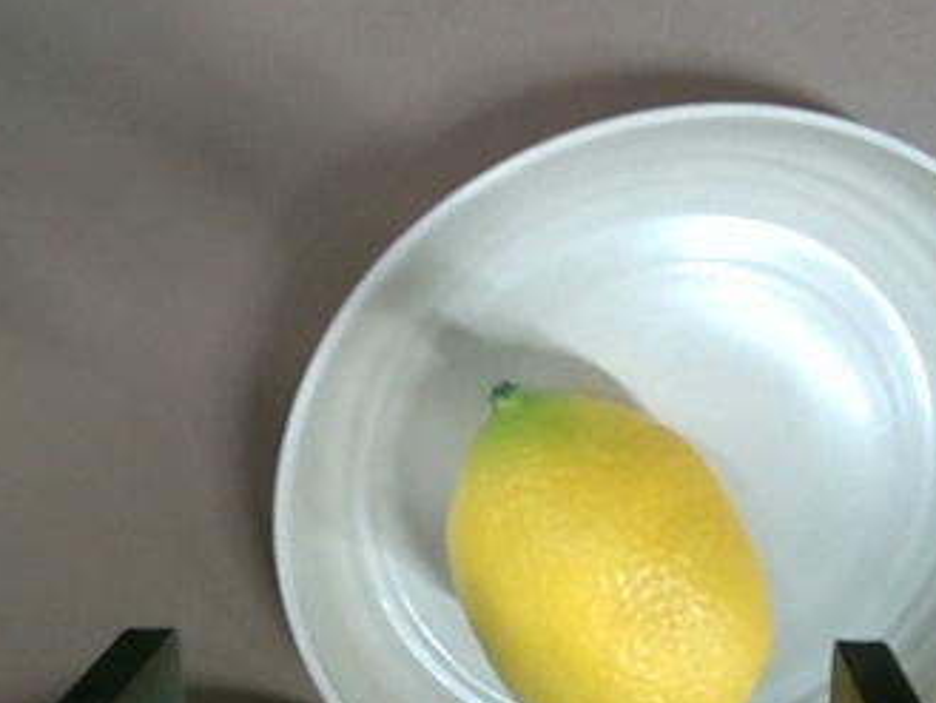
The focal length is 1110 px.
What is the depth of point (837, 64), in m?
0.257
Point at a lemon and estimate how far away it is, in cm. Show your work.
Pixel: (604, 570)
Edges: (477, 634), (727, 500)
Span in the image = √((727 - 477)² + (634 - 500)²) = 284 px
Real span ≈ 5.8 cm
Distance = focal length × real span / span in the image = 1110 × 5.8 / 284 = 22.7 cm
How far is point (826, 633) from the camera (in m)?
0.282
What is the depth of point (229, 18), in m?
0.236
